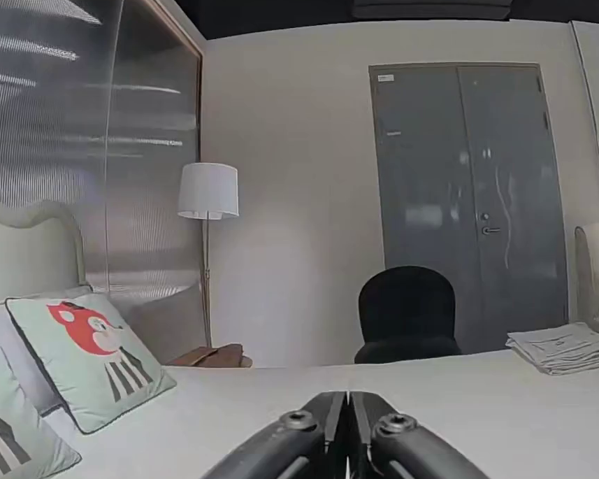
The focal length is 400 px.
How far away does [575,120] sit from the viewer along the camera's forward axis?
2.58 m

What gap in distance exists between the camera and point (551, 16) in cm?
262.1

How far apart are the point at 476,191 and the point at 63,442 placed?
282.8cm

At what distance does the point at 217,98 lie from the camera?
118.94 inches

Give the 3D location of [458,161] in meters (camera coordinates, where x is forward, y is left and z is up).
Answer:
(2.736, -1.165, 0.578)

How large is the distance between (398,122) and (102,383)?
258.4 centimetres

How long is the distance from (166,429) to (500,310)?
100.99 inches

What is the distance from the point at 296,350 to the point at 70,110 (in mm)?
2103

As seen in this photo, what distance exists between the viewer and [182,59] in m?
2.77

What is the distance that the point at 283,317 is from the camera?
2.83 meters

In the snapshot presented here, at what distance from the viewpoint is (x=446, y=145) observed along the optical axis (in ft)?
9.03

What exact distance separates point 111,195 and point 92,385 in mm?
1242

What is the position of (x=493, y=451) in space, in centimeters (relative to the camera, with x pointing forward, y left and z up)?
(58.8, -33.5, -38.7)

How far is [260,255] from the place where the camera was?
2876mm

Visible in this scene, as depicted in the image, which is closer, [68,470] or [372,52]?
[68,470]

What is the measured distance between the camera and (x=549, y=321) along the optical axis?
2.60 metres

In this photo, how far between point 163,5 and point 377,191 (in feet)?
6.59

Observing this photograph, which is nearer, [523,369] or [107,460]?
[107,460]

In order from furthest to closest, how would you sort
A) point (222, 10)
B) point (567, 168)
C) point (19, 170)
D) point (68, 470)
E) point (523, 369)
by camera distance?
point (222, 10)
point (567, 168)
point (19, 170)
point (523, 369)
point (68, 470)

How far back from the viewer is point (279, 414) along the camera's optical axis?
0.92 meters

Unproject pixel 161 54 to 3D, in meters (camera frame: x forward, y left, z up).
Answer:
(2.437, 0.970, 1.234)

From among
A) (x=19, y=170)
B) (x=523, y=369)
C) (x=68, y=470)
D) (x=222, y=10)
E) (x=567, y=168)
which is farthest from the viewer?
(x=222, y=10)

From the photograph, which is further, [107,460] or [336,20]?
[336,20]
